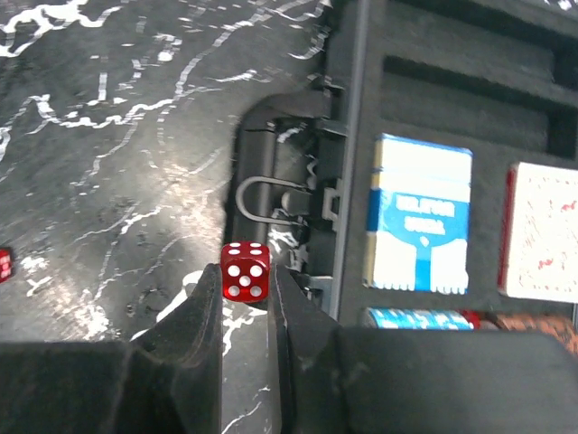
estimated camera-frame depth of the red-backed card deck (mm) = 266
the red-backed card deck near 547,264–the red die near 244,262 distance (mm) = 245
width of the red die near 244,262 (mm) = 16
